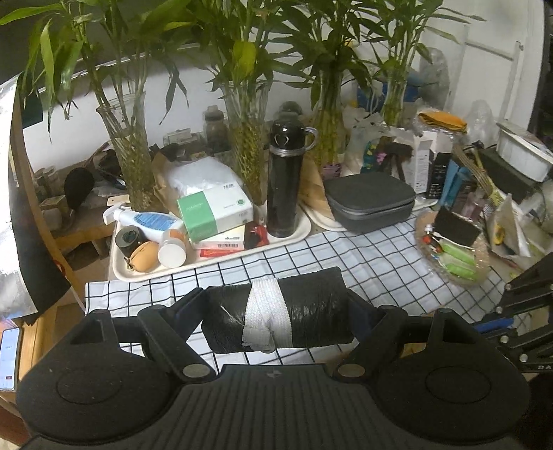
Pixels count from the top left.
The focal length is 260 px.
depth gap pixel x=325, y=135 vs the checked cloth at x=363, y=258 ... 13 centimetres.
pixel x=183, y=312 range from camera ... 11 centimetres.
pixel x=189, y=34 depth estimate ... 39 centimetres.
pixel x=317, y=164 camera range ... 69 centimetres.
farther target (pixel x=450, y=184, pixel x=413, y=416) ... Pixel x=450, y=184.
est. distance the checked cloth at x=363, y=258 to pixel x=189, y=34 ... 58 centimetres.
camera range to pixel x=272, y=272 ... 49 centimetres.
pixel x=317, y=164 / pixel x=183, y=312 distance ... 63 centimetres.
